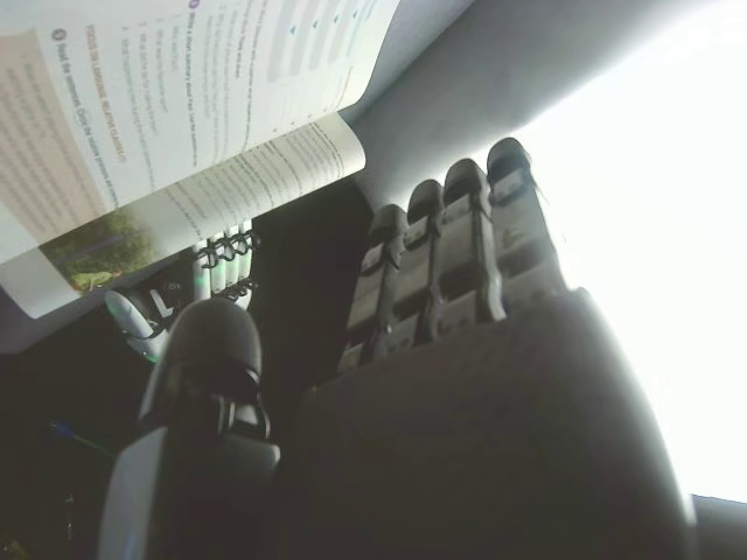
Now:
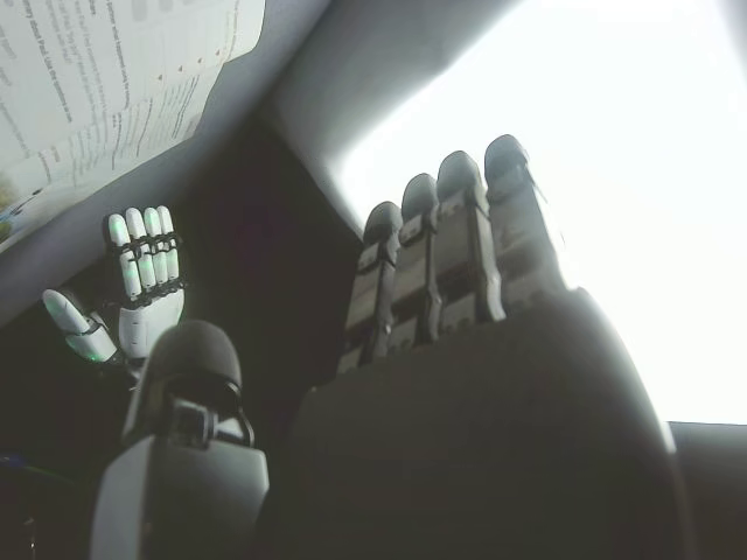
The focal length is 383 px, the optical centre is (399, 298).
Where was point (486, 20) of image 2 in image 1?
[569, 84]
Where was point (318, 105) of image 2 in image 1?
[389, 149]
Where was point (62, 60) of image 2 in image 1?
[202, 115]
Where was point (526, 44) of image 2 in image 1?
[609, 110]
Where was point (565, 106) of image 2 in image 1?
[643, 171]
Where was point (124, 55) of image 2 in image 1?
[251, 111]
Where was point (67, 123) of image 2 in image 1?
[191, 167]
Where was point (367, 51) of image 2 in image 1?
[445, 104]
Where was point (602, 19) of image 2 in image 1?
[691, 91]
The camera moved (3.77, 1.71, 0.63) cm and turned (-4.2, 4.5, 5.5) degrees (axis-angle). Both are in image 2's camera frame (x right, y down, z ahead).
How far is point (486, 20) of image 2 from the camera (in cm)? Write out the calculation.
Match in image 1: (569, 84)
Lens distortion: small
With the camera's turn undone = (569, 84) rotated by (4.2, -4.5, -5.5) degrees = (518, 38)
Parallax in x = 518 - 486 = 32 px
Pixels from centre = 518 - 399 = 119 px
Depth = (focal length * move right - pixels from centre * move ahead) / parallax = (383 * 3.77 - 119 * 0.63) / 32 = (1443.91 - 74.97) / 32 = 1368.94 / 32 = 42.8 cm
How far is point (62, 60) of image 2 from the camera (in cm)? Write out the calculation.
Match in image 1: (202, 115)
Lens distortion: too large to triangulate
Estimated depth ≈ 19.6 cm
